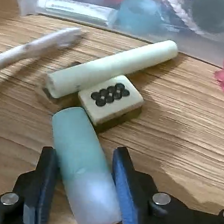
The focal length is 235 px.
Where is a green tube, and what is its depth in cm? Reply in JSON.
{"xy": [113, 67], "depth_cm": 15.0}
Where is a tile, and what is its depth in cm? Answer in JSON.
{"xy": [111, 97], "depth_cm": 14.0}
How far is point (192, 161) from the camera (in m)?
0.126
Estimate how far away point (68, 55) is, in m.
0.193
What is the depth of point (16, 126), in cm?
14.9
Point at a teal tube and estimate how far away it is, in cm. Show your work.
Location: (82, 160)
Edges: (61, 175), (107, 162)
Size in the image = √((107 - 61)² + (175 - 162)²) = 48 px
Actual size ≈ 2.3 cm
Distance = focal length × actual size / size in the image = 235 × 2.3 / 48 = 11.3 cm
